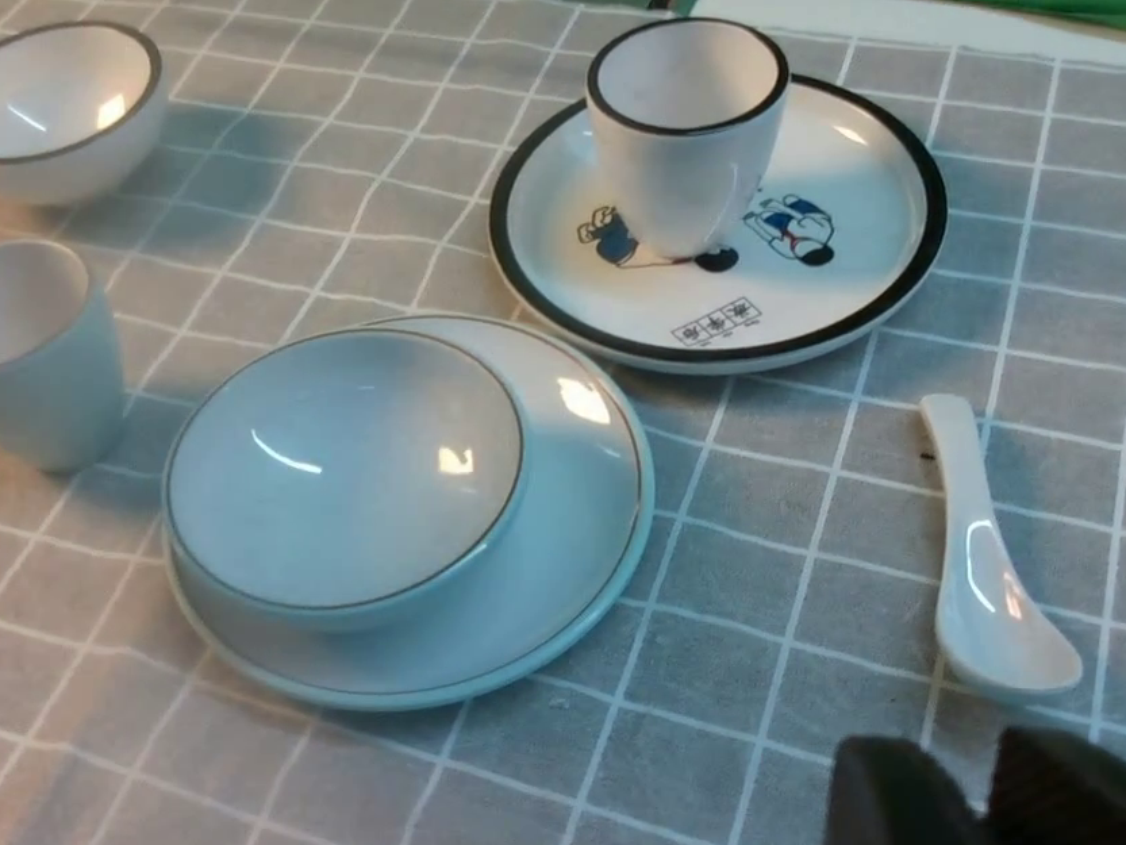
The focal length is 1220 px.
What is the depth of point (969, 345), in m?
0.495
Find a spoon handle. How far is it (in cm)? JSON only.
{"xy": [948, 413], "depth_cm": 46.6}
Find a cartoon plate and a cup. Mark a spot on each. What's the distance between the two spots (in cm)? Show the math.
Cartoon plate: pixel (744, 308), depth: about 51.2 cm
Cup: pixel (690, 75), depth: about 50.2 cm
Difference in the image plane: about 9.7 cm
Depth difference = 51.2 - 50.2 = 1.0 cm
Straight-line distance = sqrt(difference in the image plane^2 + depth difference^2) = sqrt(9.7^2 + 1.0^2) = 9.8 cm
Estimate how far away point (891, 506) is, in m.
0.452
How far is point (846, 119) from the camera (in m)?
0.562
